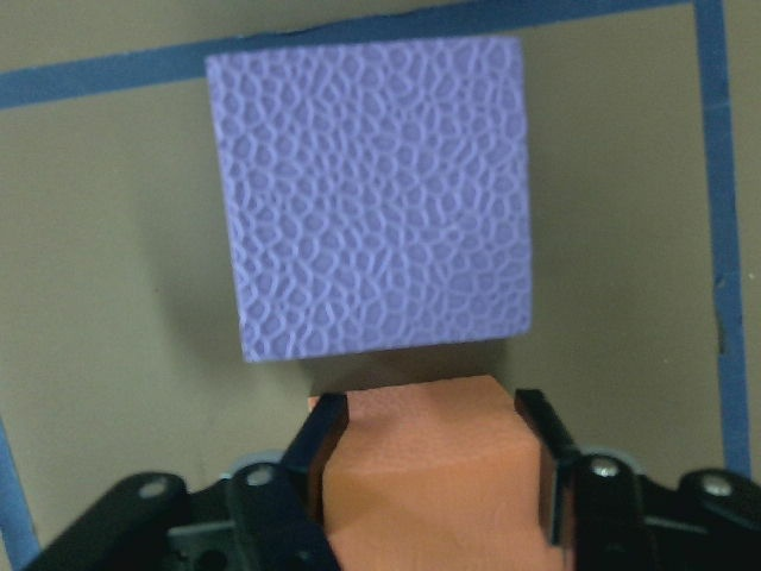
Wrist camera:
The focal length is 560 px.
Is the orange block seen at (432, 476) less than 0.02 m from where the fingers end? No.
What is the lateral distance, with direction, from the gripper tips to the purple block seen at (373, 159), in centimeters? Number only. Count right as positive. -1.4
